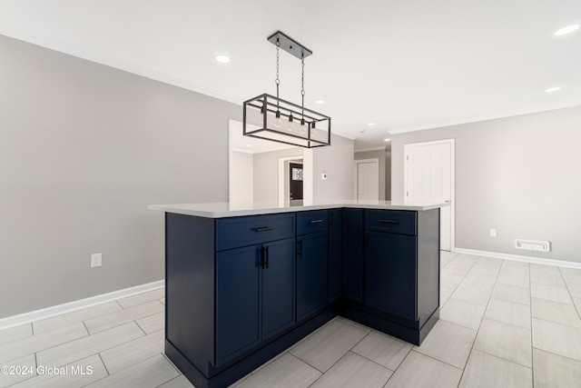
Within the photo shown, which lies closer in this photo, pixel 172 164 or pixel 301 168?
pixel 172 164

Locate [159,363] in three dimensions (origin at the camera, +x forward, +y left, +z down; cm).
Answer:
(160, 82, 106)

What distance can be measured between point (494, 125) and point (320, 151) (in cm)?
293

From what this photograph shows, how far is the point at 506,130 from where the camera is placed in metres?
4.10

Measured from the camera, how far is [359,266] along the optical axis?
80.9 inches

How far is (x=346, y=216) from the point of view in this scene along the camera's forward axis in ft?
7.06

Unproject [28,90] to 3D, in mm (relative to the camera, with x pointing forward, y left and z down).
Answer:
(2100, 2152, -850)

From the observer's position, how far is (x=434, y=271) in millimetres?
2127

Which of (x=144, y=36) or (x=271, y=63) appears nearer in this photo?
(x=144, y=36)

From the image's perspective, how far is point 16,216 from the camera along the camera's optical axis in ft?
6.74

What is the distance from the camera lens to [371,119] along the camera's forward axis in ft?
15.3

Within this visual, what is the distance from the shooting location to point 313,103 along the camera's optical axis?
3842 mm

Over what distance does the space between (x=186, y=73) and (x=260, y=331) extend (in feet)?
8.79

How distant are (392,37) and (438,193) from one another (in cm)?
350

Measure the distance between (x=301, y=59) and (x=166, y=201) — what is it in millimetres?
2094

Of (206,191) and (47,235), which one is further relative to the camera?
(206,191)

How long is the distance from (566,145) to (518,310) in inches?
113

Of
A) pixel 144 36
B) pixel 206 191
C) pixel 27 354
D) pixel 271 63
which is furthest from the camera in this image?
pixel 206 191

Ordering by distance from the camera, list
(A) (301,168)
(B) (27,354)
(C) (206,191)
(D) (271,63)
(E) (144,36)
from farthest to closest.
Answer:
(A) (301,168), (C) (206,191), (D) (271,63), (E) (144,36), (B) (27,354)

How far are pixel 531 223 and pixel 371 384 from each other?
162 inches

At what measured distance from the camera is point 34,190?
2.13m

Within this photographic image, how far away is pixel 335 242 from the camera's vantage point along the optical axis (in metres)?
2.10

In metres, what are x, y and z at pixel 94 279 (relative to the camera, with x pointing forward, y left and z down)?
(2.42, 1.86, 0.81)
